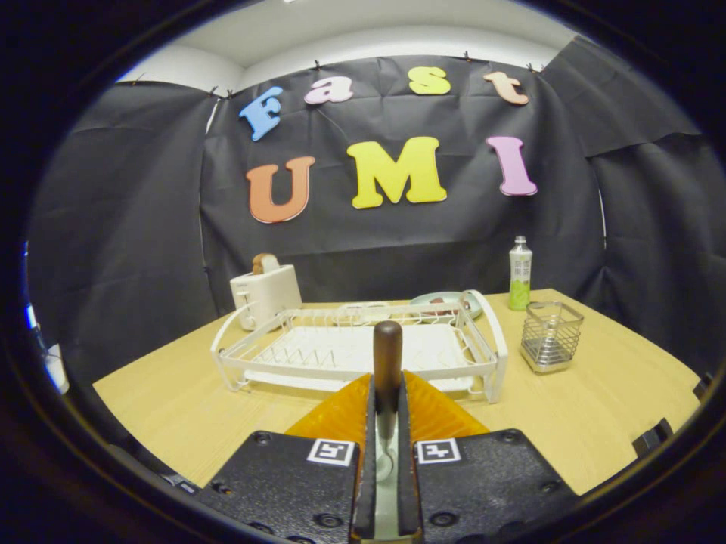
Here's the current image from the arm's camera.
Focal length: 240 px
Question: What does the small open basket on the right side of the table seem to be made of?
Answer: Metal wire

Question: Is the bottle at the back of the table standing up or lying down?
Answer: The bottle is standing upright.

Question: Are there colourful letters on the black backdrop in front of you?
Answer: Yes, there are.

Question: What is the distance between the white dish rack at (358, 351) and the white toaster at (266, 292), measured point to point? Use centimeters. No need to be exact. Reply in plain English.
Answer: approx 29 cm

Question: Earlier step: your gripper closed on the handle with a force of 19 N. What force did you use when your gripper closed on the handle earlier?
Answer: 19 N

